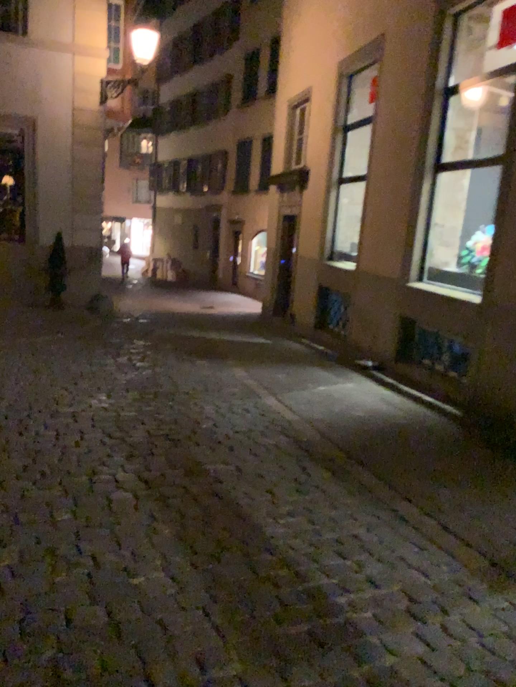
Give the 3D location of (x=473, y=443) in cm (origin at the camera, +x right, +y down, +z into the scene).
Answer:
(172, 85, 447)

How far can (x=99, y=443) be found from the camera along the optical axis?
386cm

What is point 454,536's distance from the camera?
2.99 m

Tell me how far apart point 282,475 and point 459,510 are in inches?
43.1

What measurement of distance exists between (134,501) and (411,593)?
1466mm

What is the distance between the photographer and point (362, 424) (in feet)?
16.0

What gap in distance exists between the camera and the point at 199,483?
338 centimetres

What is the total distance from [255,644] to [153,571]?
0.59 metres

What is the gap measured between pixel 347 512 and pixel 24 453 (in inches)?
79.0

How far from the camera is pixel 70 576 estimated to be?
2.26 metres

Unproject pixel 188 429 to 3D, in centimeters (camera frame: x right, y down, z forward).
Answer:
(-54, 73, 438)

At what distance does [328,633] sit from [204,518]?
100 centimetres

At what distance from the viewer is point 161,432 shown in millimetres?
4246

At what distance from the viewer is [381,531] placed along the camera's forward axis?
118 inches

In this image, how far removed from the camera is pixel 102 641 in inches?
75.8

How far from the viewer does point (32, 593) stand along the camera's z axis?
213cm

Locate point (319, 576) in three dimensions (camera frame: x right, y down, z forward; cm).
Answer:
(28, 106, 247)
